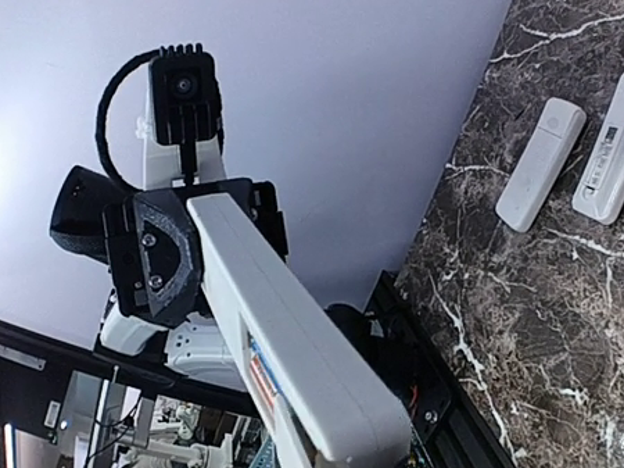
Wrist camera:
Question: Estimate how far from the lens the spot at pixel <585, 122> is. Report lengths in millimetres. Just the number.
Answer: 381

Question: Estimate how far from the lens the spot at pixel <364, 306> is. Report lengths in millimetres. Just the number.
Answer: 752

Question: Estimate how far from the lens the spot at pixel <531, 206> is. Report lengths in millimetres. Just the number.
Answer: 410

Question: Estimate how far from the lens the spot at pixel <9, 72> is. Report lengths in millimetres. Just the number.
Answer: 561

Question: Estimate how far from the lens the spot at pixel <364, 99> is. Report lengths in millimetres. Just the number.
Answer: 641

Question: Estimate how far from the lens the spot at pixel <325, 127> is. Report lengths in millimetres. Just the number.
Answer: 649

